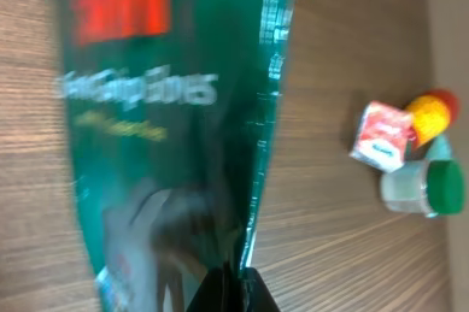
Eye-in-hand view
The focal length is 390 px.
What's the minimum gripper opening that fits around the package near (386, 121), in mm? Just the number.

58

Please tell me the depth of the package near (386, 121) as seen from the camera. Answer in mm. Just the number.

454

